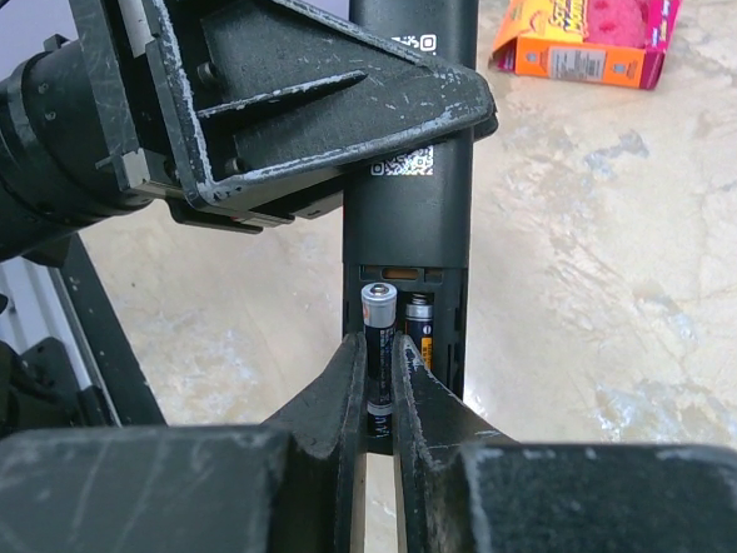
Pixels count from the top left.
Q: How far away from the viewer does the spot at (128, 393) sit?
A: 41.3 cm from the camera.
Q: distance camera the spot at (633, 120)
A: Somewhere near 43.6 cm.
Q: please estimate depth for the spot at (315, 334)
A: 39.8 cm.
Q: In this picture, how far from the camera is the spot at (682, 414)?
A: Around 30.8 cm.
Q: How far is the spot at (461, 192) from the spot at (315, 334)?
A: 27.5 cm or so.
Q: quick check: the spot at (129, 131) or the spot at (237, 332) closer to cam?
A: The spot at (129, 131) is nearer the lens.
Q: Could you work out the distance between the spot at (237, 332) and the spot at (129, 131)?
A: 29.7 cm
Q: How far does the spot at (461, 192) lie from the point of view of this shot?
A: Depth: 14.1 cm.
